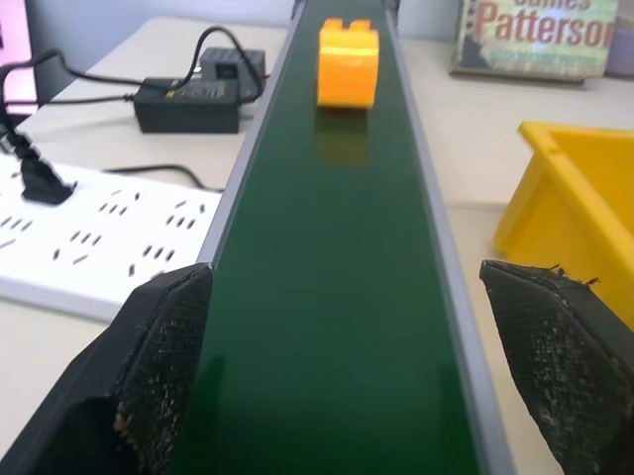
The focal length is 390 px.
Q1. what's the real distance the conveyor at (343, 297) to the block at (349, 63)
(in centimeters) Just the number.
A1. 14.9

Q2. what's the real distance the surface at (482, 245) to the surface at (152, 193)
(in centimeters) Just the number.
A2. 21.4

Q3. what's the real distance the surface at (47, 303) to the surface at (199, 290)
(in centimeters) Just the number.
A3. 15.2

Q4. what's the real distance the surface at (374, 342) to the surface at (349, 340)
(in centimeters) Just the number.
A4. 0.8

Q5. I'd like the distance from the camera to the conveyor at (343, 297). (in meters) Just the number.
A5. 0.139

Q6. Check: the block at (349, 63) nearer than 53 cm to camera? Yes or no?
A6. Yes.

